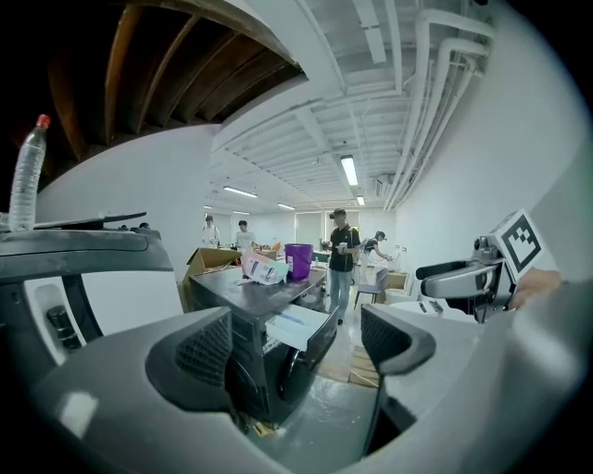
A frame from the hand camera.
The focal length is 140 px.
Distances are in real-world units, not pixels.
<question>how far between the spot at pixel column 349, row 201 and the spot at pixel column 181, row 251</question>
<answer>4.94 metres</answer>
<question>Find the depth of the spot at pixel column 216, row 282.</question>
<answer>0.55 metres</answer>
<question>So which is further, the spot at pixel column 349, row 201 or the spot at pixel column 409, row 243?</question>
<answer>the spot at pixel column 349, row 201</answer>
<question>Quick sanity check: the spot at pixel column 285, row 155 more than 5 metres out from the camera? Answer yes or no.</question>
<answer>no</answer>
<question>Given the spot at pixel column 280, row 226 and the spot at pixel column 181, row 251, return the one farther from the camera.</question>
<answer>the spot at pixel column 280, row 226</answer>
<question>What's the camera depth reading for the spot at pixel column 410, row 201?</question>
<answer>2.78 metres</answer>
